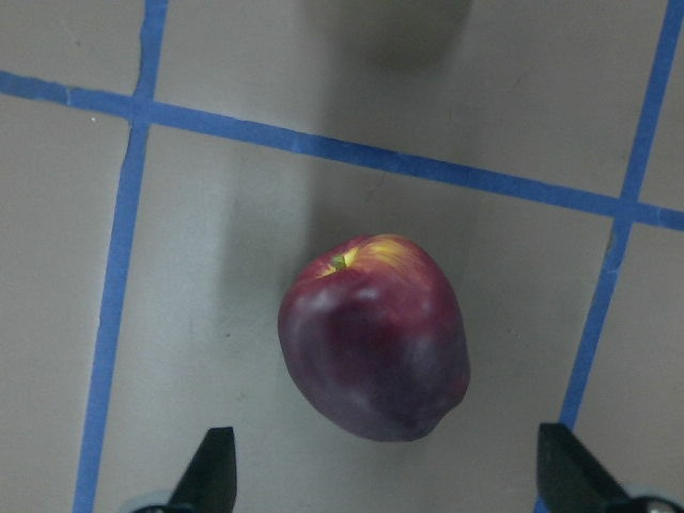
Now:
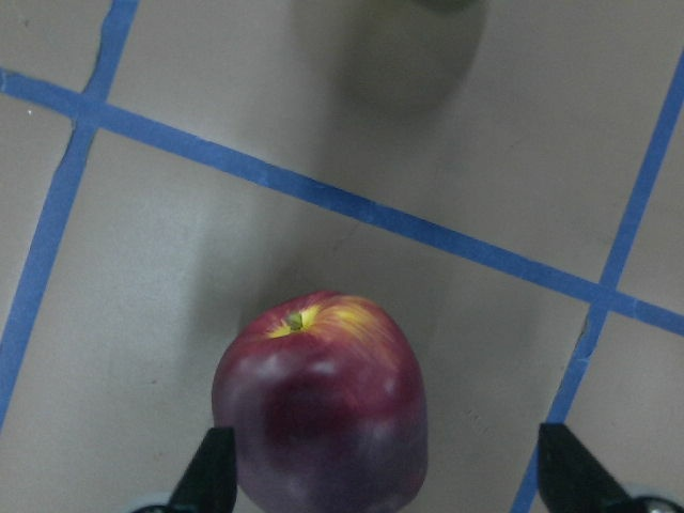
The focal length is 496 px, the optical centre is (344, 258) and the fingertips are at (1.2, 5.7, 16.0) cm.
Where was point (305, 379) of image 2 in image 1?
[353, 305]
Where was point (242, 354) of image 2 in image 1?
[298, 293]
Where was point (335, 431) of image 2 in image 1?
[383, 344]
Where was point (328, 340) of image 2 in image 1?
[368, 271]
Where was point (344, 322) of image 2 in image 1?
[380, 254]
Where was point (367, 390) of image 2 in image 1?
[406, 308]
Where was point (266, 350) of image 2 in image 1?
[317, 286]
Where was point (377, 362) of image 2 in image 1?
[413, 285]
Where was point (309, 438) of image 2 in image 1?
[362, 353]
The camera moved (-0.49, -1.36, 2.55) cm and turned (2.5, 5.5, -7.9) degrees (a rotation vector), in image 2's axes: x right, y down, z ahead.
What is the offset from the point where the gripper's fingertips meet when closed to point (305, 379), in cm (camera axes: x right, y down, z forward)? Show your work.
In image 1: (353, 305)
Lens distortion: small
Without the rotation = (353, 305) rotated by (-2.5, -5.5, 7.9) degrees = (297, 325)
Shift in y = 325 - 379 = -54 px
Pixels from centre = 325 - 258 = 67 px
Depth = (focal length * move down - pixels from centre * move ahead) / shift = (496 * (-1.36) - 67 * 2.55) / (-54) = (-674.56 - 170.85) / (-54) = -845.41 / (-54) = 15.7 cm
Right of the camera = (x - centre x) * depth / focal length = (305 - 344) * 15.7 / 496 = -1.2 cm
Down from the camera = (y - centre y) * depth / focal length = (379 - 258) * 15.7 / 496 = 3.8 cm
From the fingertips = (right, down, depth) - fingertips = (-1.2, 3.8, 15.7) - (1.2, 5.7, 16.0) = (-2.4, -1.9, -0.3) cm
Between the fingers? no
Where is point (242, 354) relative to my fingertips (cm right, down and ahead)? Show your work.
In image 1: (298, 293)
Lens distortion: small
Without the rotation = (298, 293) rotated by (-2.5, -5.5, 7.9) degrees = (243, 305)
Shift in y = 305 - 354 = -49 px
Pixels from centre = 305 - 258 = 47 px
Depth = (focal length * move down - pixels from centre * move ahead) / shift = (496 * (-1.36) - 47 * 2.55) / (-49) = (-674.56 - 119.85) / (-49) = -794.41 / (-49) = 16.2 cm
Right of the camera = (x - centre x) * depth / focal length = (242 - 344) * 16.2 / 496 = -3.3 cm
Down from the camera = (y - centre y) * depth / focal length = (354 - 258) * 16.2 / 496 = 3.1 cm
From the fingertips = (right, down, depth) - fingertips = (-3.3, 3.1, 16.2) - (1.2, 5.7, 16.0) = (-4.5, -2.6, 0.2) cm
Between the fingers? no
